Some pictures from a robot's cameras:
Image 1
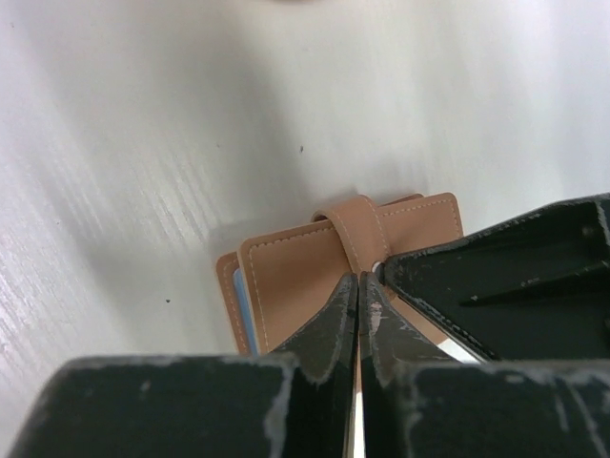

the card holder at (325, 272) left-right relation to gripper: left
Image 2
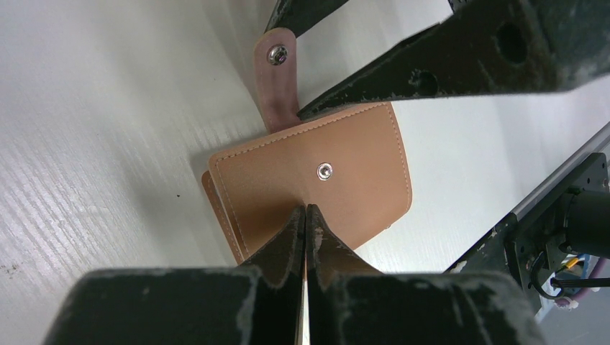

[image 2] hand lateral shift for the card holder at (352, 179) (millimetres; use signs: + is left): -25
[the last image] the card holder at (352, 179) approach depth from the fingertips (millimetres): 22
